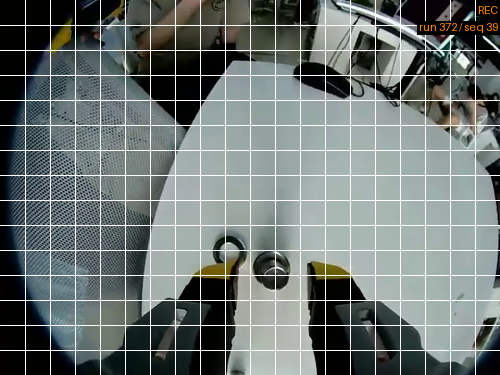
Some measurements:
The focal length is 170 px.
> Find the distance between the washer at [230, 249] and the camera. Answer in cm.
around 17.3 centimetres
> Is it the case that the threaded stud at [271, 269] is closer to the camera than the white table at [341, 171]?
yes
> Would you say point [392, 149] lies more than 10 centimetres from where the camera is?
yes
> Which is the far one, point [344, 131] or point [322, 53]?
point [322, 53]
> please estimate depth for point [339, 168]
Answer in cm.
around 19.6 centimetres
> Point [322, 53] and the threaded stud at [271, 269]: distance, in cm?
around 201.8 centimetres
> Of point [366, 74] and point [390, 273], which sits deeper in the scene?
point [366, 74]
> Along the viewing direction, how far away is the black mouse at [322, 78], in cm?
around 22.7 centimetres
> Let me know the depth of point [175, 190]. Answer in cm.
around 20.2 centimetres
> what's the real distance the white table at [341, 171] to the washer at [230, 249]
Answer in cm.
around 16.3 centimetres
